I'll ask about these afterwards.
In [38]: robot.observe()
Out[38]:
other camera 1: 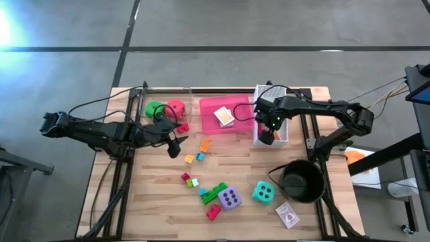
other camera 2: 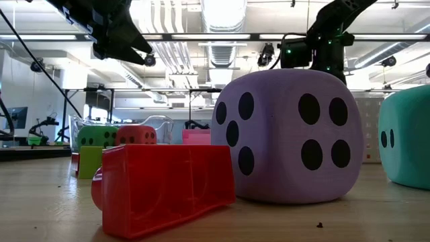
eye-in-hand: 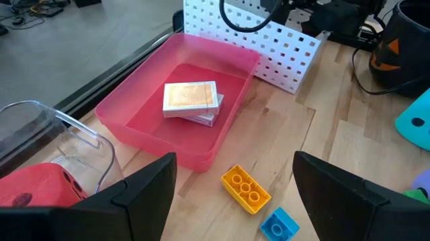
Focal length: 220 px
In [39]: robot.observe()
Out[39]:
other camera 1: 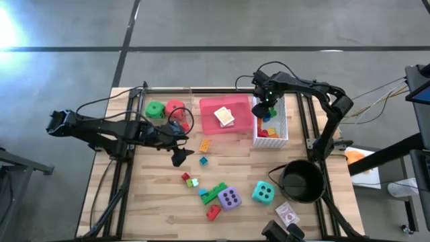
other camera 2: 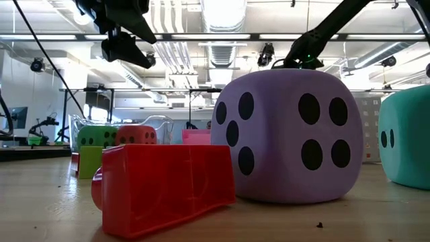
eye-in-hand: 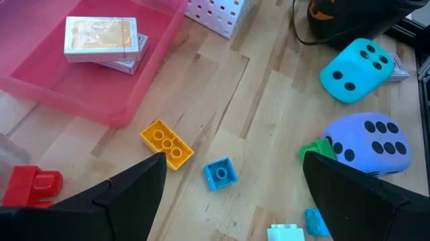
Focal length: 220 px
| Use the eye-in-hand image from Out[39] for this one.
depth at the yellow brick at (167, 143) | 0.278 meters |
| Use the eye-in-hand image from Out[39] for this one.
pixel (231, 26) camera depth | 0.379 meters |
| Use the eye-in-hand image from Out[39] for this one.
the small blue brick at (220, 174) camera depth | 0.279 meters |
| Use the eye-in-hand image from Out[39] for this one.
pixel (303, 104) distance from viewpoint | 0.377 meters |
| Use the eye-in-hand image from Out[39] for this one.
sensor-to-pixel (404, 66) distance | 0.467 meters |
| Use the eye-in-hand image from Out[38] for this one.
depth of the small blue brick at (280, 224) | 0.254 meters |
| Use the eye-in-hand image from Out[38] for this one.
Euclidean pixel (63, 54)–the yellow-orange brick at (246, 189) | 2.446 meters |
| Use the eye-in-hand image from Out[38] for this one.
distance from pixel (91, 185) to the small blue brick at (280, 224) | 0.258 meters |
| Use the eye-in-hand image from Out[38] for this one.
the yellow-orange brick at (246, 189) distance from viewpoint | 0.295 meters |
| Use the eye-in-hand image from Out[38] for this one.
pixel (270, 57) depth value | 0.413 meters |
